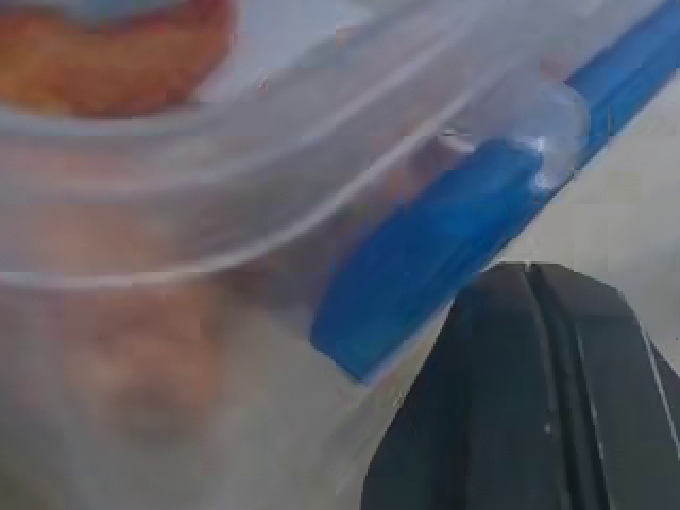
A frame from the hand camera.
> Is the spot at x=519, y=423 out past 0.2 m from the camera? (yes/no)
No
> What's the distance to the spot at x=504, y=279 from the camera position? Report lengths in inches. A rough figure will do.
The camera is 3 in from the spot at x=504, y=279.
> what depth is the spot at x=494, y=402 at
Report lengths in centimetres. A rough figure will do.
It's roughly 7 cm from the lens.
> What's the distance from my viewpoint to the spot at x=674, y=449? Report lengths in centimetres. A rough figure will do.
The camera is 6 cm from the spot at x=674, y=449.
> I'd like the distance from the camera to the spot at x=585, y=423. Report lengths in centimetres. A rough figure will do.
About 6 cm from the camera.
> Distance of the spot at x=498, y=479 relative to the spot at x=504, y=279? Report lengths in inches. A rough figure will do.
I'd say 1 in.
